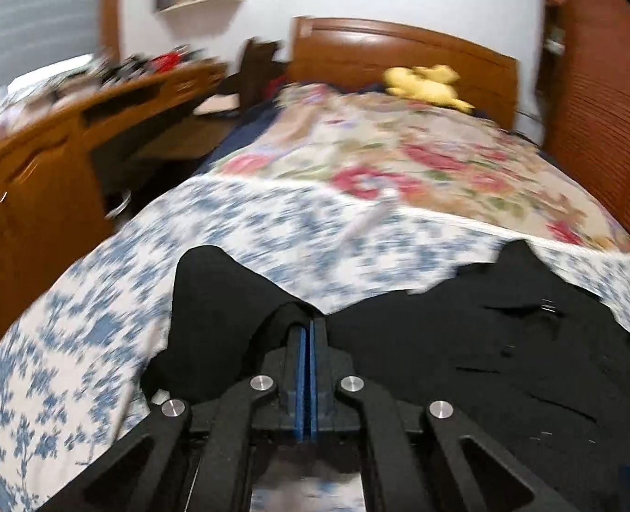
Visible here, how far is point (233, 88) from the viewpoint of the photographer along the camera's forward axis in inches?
50.89

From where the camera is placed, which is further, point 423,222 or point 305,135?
point 305,135

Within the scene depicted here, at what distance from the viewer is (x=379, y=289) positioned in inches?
13.48

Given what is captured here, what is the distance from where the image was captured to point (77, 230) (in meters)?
0.680

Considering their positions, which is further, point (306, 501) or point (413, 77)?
point (413, 77)

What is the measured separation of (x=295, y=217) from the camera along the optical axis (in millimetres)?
438

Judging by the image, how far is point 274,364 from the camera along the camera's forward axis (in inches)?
3.53

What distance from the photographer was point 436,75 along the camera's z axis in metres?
1.166

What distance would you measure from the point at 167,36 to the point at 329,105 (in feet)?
3.974

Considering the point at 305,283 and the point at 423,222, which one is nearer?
the point at 305,283

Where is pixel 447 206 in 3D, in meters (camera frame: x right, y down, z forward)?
(0.263, -0.099, 0.521)

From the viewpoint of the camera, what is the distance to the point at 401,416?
68 mm

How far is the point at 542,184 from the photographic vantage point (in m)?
0.703

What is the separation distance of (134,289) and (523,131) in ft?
6.582

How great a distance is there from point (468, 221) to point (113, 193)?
3.742 feet

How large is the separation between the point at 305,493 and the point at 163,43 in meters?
2.028

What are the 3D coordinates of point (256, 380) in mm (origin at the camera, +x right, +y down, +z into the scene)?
(-17, 37, 77)
